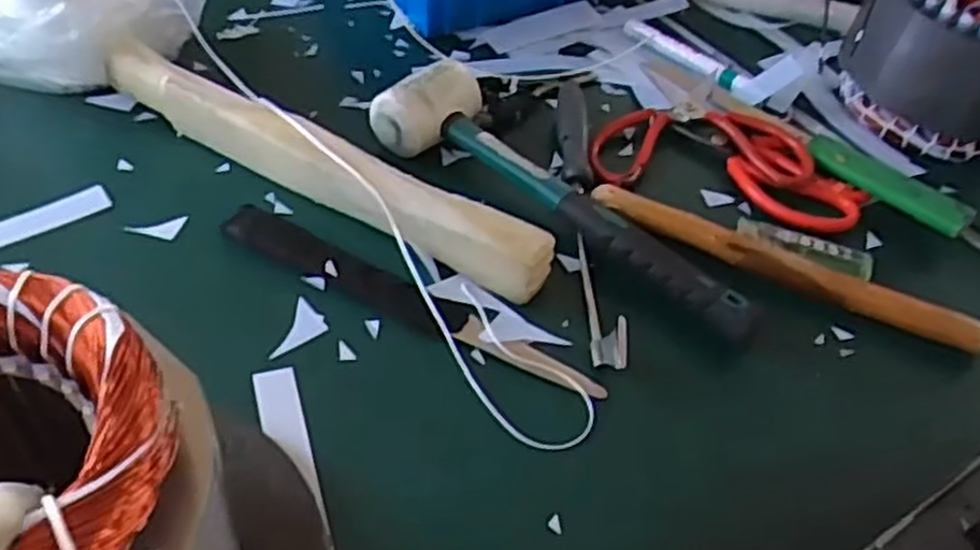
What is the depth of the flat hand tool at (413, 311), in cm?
46.0
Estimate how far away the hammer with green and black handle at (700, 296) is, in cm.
50.8
